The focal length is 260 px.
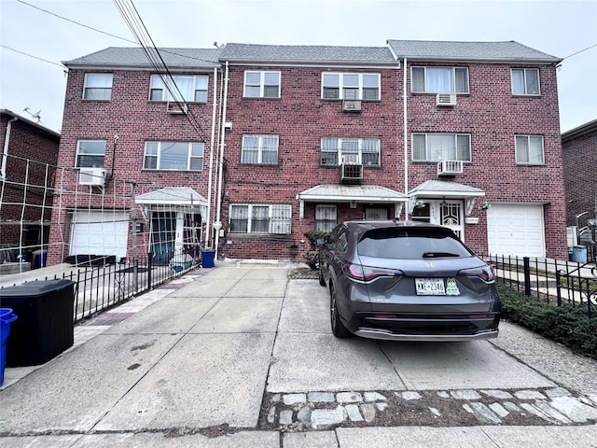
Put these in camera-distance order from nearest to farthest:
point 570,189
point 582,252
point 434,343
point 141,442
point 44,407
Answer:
point 141,442, point 44,407, point 434,343, point 582,252, point 570,189

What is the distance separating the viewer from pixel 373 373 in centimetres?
272

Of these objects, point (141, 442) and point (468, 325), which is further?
point (468, 325)

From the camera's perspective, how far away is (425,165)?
11.2 m

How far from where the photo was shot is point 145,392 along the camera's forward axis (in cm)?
241

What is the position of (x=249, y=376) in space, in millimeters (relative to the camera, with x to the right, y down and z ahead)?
(-500, 1557, 2658)

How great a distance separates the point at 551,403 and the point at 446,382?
80 cm

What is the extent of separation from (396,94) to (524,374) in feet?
37.9

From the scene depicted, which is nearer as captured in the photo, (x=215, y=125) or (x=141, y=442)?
(x=141, y=442)

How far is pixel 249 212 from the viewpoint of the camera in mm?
11180

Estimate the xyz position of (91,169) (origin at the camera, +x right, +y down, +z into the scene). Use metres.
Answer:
(-8.41, -2.22, 10.60)

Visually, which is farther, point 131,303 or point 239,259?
point 239,259

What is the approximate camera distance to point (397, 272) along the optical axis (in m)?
2.79

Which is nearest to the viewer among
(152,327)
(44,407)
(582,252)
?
(44,407)

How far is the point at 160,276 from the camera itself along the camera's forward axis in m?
7.11

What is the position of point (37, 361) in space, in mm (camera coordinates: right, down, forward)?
(-2900, 1531, 2896)

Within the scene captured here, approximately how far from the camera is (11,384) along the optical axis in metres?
2.55

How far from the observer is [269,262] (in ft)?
35.1

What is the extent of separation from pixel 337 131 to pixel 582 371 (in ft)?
34.1

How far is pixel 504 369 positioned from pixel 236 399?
285 cm

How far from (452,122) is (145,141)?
44.1 ft

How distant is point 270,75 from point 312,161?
435 centimetres

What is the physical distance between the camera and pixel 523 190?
10.9 meters
